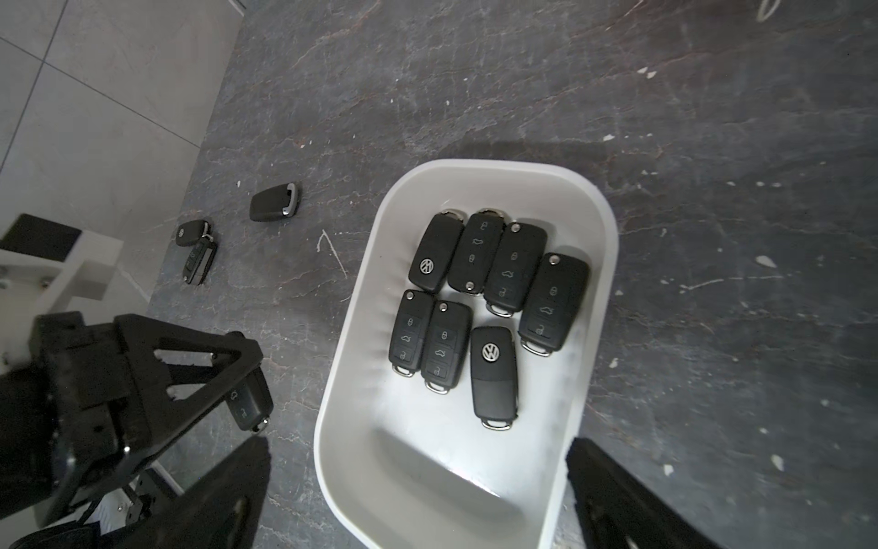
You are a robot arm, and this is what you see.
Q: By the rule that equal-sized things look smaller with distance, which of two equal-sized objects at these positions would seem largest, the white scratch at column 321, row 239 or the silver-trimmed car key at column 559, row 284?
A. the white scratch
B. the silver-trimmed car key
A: B
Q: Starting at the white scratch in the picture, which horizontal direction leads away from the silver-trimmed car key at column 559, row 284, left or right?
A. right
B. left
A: B
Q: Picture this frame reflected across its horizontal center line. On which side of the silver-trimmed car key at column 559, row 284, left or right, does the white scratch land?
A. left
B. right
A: A
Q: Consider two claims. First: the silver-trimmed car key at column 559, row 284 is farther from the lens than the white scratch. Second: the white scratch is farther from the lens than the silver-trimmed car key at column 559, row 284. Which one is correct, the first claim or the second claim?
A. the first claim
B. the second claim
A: B
